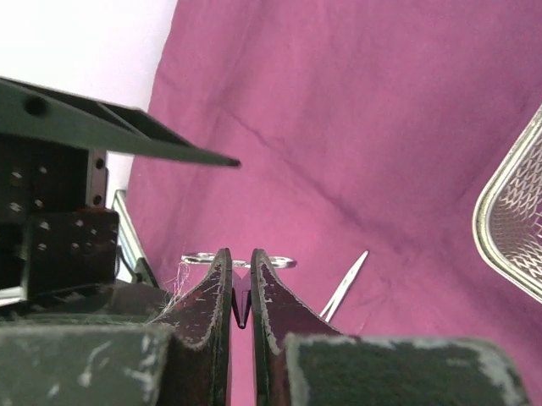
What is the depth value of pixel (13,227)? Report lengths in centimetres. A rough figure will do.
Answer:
16
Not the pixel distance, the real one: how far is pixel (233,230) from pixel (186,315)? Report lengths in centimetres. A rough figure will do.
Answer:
36
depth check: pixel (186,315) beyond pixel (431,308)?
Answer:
no
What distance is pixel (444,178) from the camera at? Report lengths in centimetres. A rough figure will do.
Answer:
25
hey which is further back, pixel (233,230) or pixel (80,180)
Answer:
pixel (233,230)
